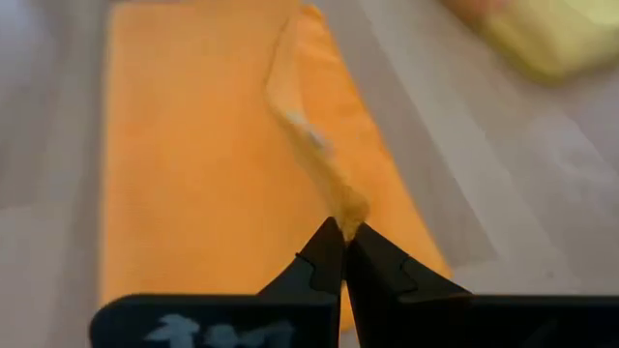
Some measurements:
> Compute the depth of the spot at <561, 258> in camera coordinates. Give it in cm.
about 21.0 centimeters
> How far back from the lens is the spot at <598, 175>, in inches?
about 9.9 inches
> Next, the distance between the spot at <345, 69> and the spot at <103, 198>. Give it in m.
about 0.217 meters
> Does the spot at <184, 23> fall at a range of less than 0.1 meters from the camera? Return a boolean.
false
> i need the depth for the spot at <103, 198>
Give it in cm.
about 19.9 centimeters
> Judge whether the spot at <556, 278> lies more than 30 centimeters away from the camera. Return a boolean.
false
